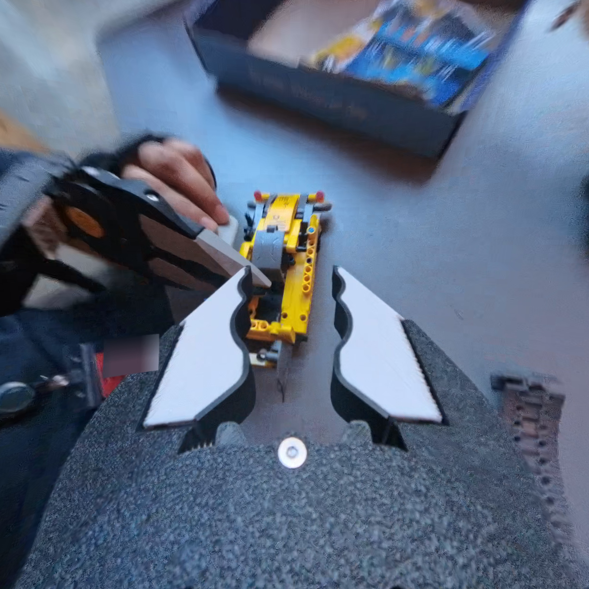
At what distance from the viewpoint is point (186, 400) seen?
2.59 inches

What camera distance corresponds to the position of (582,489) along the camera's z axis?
0.176 m

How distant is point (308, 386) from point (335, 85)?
287 millimetres

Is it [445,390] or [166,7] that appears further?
[166,7]

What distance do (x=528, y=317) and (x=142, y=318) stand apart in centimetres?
45.2

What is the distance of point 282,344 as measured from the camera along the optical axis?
0.200 m

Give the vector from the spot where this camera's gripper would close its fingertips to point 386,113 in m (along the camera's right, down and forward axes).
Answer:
(0.089, -0.160, 0.085)

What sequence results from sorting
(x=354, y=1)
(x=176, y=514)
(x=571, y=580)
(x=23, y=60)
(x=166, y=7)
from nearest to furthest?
(x=176, y=514) < (x=571, y=580) < (x=354, y=1) < (x=166, y=7) < (x=23, y=60)

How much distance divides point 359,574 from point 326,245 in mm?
235

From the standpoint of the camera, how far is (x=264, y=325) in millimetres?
195

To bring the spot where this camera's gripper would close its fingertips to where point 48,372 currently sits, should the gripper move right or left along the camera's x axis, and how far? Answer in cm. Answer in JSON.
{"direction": "left", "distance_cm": 25.8}

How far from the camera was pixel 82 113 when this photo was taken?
57.19 inches

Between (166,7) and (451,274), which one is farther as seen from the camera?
(166,7)

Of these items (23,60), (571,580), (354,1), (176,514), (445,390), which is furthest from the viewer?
(23,60)

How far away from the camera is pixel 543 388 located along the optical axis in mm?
178

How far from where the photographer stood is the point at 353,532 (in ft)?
0.135

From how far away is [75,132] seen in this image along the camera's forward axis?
1.419 m

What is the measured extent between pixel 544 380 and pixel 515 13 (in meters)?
0.406

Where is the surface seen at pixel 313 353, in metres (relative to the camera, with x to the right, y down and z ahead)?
(0.017, 0.054, 0.228)

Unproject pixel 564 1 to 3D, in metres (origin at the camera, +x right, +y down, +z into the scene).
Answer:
(0.308, -0.333, 0.282)

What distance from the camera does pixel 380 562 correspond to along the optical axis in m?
0.038

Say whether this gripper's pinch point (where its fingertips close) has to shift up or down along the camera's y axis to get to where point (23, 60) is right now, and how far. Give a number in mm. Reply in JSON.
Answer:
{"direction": "up", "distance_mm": 1593}

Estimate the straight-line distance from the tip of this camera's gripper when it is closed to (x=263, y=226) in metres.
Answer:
0.083

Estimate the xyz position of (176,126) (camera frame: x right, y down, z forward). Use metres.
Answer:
(-0.155, -0.222, 0.326)

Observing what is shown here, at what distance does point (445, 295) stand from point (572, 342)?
3.87 inches

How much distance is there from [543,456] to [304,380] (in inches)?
7.04

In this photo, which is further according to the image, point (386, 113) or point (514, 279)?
point (386, 113)
